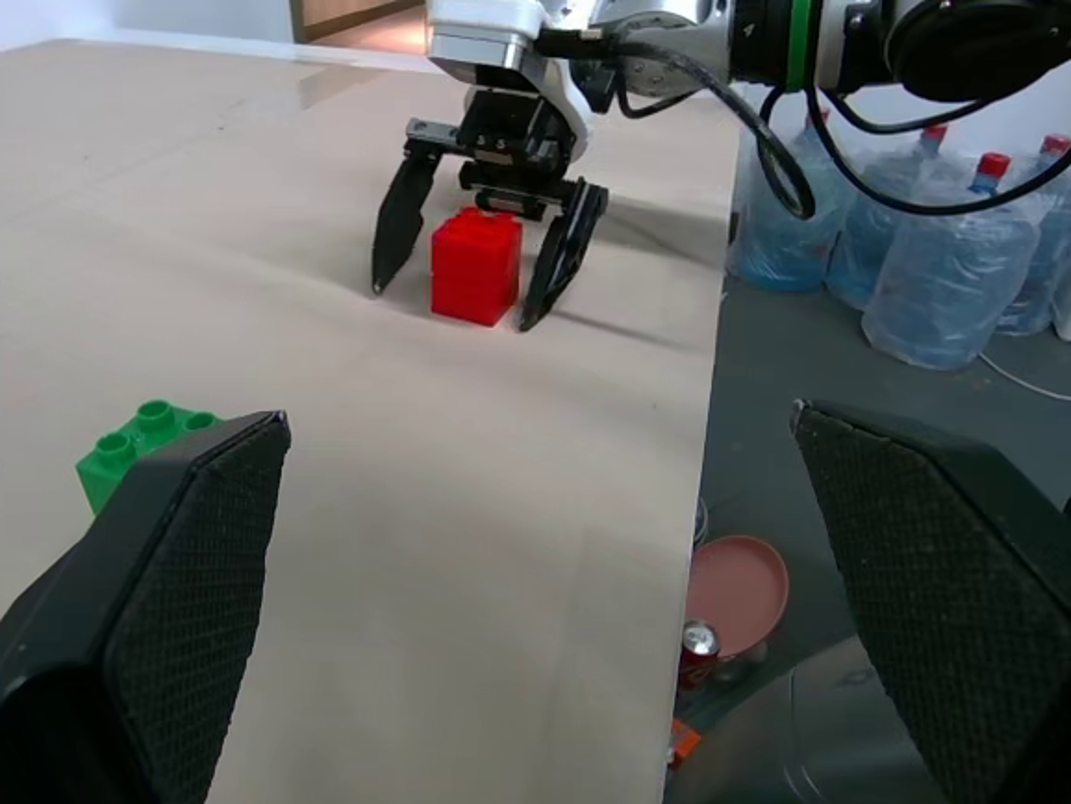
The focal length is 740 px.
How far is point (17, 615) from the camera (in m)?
0.060
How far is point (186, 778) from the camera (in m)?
0.068
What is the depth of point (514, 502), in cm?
23.2
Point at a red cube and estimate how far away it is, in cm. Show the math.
Position in the image: (475, 245)
Edge pixels: (471, 320), (479, 209)
Apparent size = sqrt((479 - 471)^2 + (320 - 209)^2) = 111 px
Physical size ≈ 4.8 cm
Distance from the camera = focal length * physical size / apparent size = 740 * 4.8 / 111 = 32.0 cm
